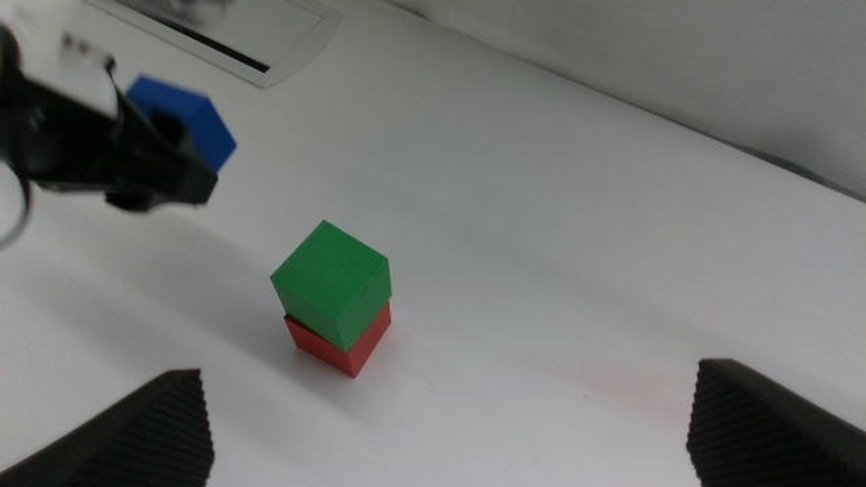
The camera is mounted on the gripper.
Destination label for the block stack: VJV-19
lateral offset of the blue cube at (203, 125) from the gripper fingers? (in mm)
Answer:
Left by 138 mm
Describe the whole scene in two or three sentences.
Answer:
A green block sits on top of a red block on a white surface, with a plain pale wall or backdrop behind. At the left, a blurry black gripper holds a blue block. Two dark, ridged gripper fingers reach in from the lower corners of the view.
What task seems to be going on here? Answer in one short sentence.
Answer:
Robot grippers seem to be stacking colored blocks.
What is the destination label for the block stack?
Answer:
It is VJV-19.
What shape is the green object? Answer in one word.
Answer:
Cube
